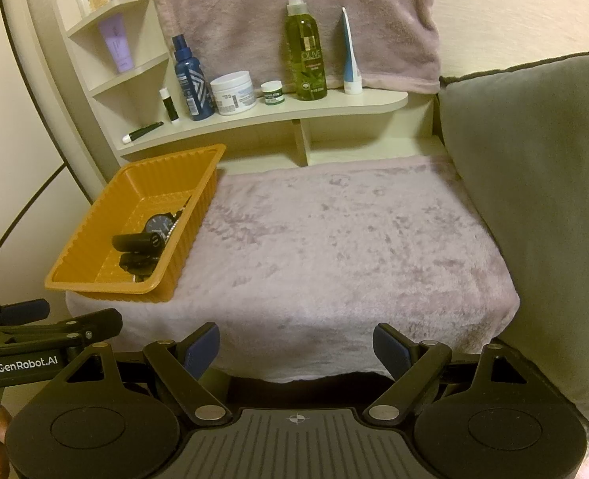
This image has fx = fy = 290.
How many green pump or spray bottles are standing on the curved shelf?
There is one green bottle on the curved shelf.

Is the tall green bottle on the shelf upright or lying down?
Standing upright

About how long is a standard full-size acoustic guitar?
A full-size acoustic guitar is about 1 metre long.

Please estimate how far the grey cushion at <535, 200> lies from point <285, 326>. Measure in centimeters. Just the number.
28.6

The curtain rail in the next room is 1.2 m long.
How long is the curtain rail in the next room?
The curtain rail is 1.2 m long.

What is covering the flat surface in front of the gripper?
It is covered with a soft, fuzzy cloth in a pale pinkish-grey colour.

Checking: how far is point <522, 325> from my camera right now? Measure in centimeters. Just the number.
24.5

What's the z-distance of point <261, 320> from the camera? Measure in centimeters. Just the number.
28.8

